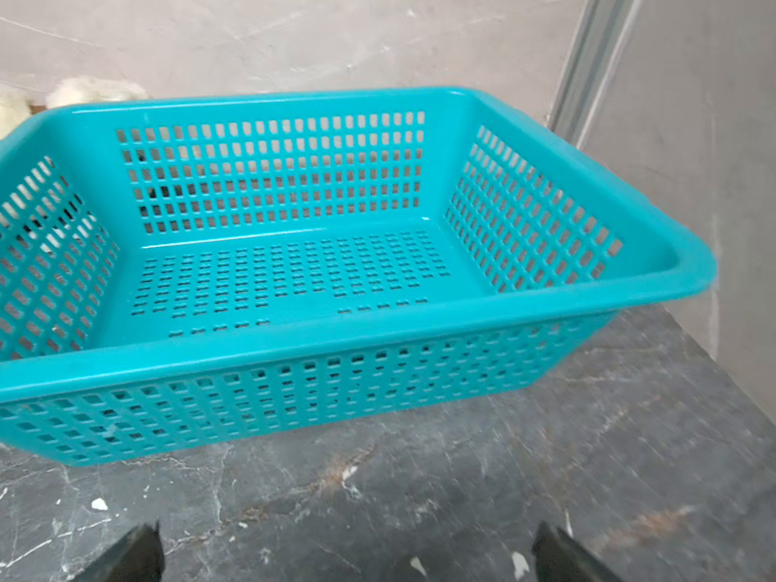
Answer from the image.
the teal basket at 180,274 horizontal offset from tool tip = 14cm to the left
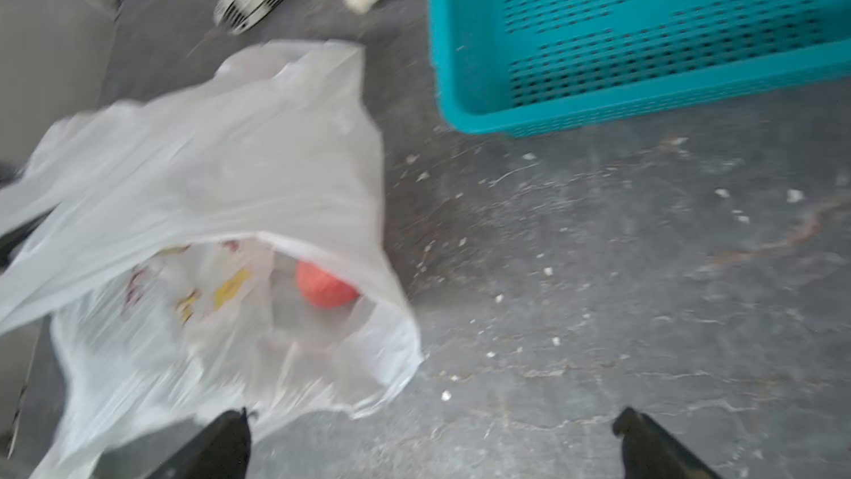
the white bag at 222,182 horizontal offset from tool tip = 13cm to the left
